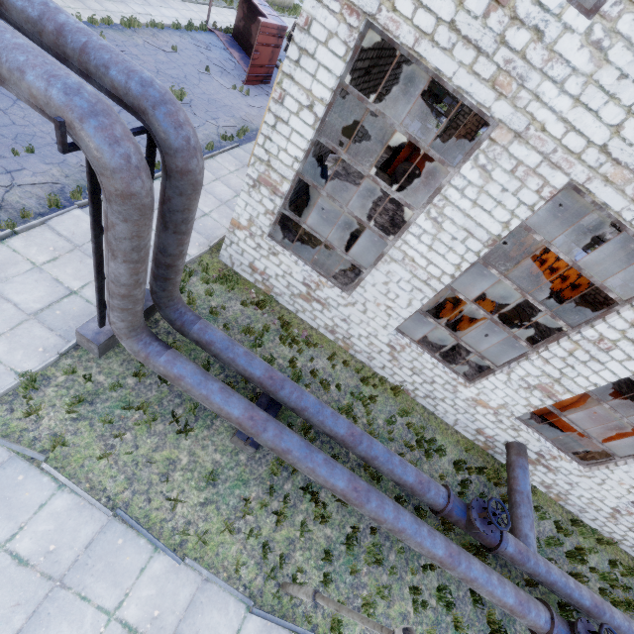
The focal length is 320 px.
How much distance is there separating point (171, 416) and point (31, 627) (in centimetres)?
345

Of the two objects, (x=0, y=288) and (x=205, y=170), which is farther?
(x=205, y=170)

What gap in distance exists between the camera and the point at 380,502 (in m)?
6.68

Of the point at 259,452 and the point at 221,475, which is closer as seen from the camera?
the point at 221,475

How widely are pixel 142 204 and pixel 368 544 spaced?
822 centimetres

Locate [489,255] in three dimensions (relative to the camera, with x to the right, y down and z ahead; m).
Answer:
(10.97, -3.93, 20.11)

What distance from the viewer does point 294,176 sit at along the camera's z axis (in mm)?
7652

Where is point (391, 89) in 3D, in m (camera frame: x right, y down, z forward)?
(3.86, -11.72, 16.34)

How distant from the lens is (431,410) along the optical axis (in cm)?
1062

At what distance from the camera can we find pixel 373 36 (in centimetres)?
881

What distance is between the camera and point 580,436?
1249 centimetres

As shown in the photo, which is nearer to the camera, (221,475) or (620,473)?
(221,475)

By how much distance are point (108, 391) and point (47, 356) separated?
1.42 meters

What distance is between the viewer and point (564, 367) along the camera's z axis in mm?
7801

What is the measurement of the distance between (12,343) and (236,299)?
499 cm

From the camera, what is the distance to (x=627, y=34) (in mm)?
4395

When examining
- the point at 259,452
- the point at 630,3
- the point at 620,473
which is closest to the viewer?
the point at 630,3

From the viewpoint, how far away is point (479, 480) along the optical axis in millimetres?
9945

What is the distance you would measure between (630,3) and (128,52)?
1838 cm

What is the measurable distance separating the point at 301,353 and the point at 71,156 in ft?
30.6

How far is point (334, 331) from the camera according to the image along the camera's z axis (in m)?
10.1

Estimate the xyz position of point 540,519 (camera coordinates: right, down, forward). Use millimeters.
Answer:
(7118, 6456, 10102)

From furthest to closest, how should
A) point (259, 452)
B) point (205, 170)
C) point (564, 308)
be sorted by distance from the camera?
point (564, 308)
point (205, 170)
point (259, 452)
